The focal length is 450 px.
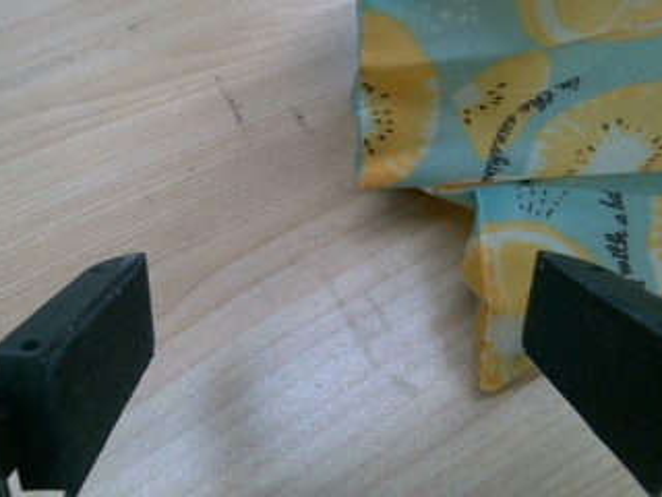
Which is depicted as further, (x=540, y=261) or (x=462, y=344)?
(x=462, y=344)

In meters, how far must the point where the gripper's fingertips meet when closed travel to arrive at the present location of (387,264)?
0.034

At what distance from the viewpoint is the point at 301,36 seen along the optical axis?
19.2cm

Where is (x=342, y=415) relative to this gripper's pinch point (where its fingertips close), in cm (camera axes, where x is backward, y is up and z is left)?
(-0.8, -3.7, -0.4)

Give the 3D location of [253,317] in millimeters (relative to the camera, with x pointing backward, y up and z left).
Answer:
(-135, -21, 24)

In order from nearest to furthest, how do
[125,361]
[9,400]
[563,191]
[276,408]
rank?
[9,400] < [125,361] < [276,408] < [563,191]

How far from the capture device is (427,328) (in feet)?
0.434

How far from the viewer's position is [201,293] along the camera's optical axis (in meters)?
0.139

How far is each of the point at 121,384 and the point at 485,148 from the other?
0.125 metres

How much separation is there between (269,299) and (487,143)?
0.085 m

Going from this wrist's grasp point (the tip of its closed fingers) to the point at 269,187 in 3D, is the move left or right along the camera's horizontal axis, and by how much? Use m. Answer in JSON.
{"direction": "left", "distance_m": 0.021}

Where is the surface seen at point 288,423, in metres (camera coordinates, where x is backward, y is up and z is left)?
(-0.121, -0.047, 0.012)

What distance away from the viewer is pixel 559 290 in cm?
8.5

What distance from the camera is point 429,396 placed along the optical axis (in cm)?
12.4

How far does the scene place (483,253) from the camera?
0.111 metres

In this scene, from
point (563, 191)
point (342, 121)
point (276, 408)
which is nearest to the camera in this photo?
point (276, 408)

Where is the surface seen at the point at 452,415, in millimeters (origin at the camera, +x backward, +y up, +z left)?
(-121, -44, -31)

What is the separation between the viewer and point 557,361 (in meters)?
0.087

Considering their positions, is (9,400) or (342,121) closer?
(9,400)

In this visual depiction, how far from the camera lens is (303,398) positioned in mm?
124

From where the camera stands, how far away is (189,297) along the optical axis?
0.139 metres

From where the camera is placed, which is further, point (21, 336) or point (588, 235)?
point (588, 235)

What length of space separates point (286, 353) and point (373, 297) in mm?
31

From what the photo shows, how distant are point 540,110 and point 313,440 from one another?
12.1 centimetres

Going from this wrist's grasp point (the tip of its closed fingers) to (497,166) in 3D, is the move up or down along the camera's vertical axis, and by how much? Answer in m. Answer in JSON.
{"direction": "up", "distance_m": 0.034}

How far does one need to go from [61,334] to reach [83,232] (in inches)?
4.05

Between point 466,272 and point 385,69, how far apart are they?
64mm
